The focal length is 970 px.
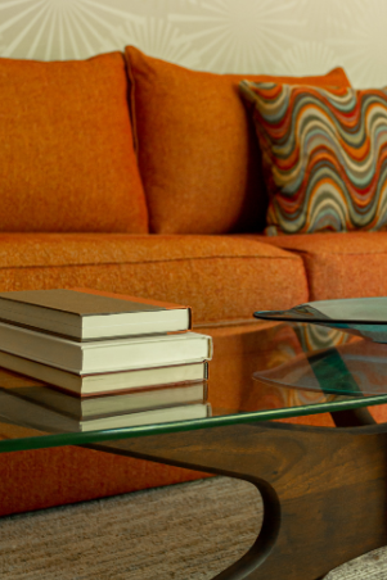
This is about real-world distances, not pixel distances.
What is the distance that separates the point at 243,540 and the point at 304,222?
114 centimetres

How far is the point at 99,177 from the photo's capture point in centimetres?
251

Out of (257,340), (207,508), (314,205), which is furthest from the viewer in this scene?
(314,205)

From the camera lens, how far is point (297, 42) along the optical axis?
3552 mm

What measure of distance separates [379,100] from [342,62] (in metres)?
0.80

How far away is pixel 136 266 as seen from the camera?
1.95 metres

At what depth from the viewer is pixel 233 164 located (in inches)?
109

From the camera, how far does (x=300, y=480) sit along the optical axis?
1235mm

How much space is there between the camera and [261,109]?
9.05 ft

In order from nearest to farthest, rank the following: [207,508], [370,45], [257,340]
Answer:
[257,340] → [207,508] → [370,45]

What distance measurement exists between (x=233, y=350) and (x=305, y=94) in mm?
1611

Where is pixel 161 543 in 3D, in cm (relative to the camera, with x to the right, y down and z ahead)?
(-6, 44, 171)

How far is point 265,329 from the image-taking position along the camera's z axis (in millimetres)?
1557

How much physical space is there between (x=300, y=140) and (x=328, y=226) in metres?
0.26

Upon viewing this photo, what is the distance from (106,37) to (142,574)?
1.96 metres

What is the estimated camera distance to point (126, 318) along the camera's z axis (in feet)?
3.43

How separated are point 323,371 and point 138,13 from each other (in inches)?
87.6

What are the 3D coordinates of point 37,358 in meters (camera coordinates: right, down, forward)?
(-0.18, 0.08, 1.11)

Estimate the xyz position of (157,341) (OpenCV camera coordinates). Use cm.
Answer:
(-4, 6, 107)

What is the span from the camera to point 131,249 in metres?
1.99

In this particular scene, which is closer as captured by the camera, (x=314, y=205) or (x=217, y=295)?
(x=217, y=295)

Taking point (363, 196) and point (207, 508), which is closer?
point (207, 508)

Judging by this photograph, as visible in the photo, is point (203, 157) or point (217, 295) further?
point (203, 157)
